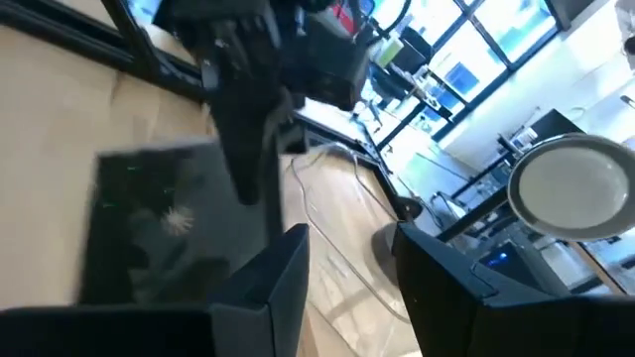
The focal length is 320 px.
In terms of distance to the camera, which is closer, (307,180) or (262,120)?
(262,120)

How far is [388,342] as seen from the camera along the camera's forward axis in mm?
417

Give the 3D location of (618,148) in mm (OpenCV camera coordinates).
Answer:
(293, -31, 315)

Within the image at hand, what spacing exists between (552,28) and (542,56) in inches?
14.02

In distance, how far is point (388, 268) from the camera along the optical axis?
1.690ft

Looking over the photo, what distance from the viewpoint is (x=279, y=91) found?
21.2 cm

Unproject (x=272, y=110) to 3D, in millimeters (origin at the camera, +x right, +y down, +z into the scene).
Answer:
(-34, -46, 214)

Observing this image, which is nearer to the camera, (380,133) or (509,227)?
(509,227)

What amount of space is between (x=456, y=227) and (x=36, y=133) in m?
0.57

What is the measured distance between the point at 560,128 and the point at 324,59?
362.6 cm

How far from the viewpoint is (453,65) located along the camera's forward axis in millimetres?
4367

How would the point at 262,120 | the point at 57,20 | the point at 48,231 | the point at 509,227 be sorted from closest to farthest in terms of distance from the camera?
the point at 262,120, the point at 48,231, the point at 57,20, the point at 509,227

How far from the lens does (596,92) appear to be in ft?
15.16

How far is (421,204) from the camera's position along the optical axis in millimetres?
724

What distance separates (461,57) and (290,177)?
180.36 inches

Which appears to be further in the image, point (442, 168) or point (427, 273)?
point (442, 168)

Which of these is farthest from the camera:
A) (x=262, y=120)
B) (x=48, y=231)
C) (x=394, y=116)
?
(x=394, y=116)

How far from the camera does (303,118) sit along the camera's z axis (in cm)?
68.7

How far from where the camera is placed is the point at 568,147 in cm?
33.8

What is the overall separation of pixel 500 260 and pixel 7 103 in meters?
3.10

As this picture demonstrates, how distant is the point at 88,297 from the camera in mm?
239

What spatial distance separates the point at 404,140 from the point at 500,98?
68.37 inches

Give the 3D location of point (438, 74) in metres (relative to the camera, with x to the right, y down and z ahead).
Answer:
(1.580, -1.446, 4.412)
